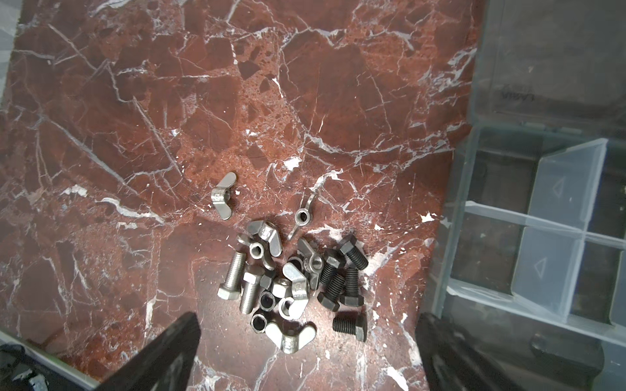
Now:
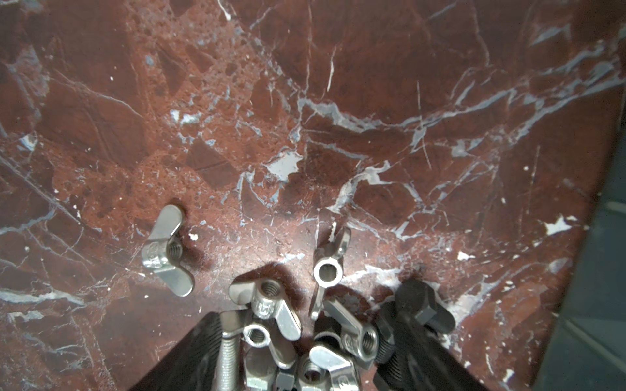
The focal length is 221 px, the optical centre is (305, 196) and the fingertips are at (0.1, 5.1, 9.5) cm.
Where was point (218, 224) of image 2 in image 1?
[252, 187]
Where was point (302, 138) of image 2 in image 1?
[303, 151]
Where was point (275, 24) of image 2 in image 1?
[301, 102]
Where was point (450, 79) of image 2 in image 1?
[374, 136]
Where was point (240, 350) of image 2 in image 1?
[245, 258]
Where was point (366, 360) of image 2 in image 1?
[313, 271]
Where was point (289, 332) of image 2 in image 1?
[274, 251]
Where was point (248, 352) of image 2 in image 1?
[250, 261]
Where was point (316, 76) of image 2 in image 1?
[314, 125]
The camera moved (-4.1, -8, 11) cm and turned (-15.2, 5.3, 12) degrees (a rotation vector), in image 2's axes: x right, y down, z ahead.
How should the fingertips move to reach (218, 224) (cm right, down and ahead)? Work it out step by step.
In image 1: (252, 187)
Lens distortion: small
With the camera's turn undone = (252, 187) rotated by (15.2, -5.3, -12) degrees = (220, 140)
Disparity in y = 140 - 224 = -84 px
Pixels from centre = 140 - 196 = -56 px
Depth = (focal length * move down - pixels from centre * move ahead) / disparity = (221 * (-8) - (-56) * 11) / (-84) = (-1768 - (-616)) / (-84) = -1152 / (-84) = 13.7 cm
Right of the camera = (x - centre x) * depth / focal length = (218 - 305) * 13.7 / 221 = -5.4 cm
Down from the camera = (y - centre y) * depth / focal length = (224 - 196) * 13.7 / 221 = 1.7 cm
From the fingertips = (right, down, depth) - fingertips = (-5.4, 1.7, 13.7) - (0.1, 5.1, 9.5) = (-5.5, -3.4, 4.2) cm
Between the fingers? no
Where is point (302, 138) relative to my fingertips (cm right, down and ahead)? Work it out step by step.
In image 1: (303, 151)
Lens distortion: small
With the camera's turn undone = (303, 151) rotated by (15.2, -5.3, -12) degrees = (264, 89)
Disparity in y = 89 - 138 = -49 px
Pixels from centre = 89 - 196 = -107 px
Depth = (focal length * move down - pixels from centre * move ahead) / disparity = (221 * (-8) - (-107) * 11) / (-49) = (-1768 - (-1177)) / (-49) = -591 / (-49) = 12.1 cm
Right of the camera ~ -0.2 cm
Down from the camera ~ -2.9 cm
From the fingertips = (right, down, depth) - fingertips = (-0.2, -2.9, 12.1) - (0.1, 5.1, 9.5) = (-0.3, -8.0, 2.6) cm
Between the fingers? no
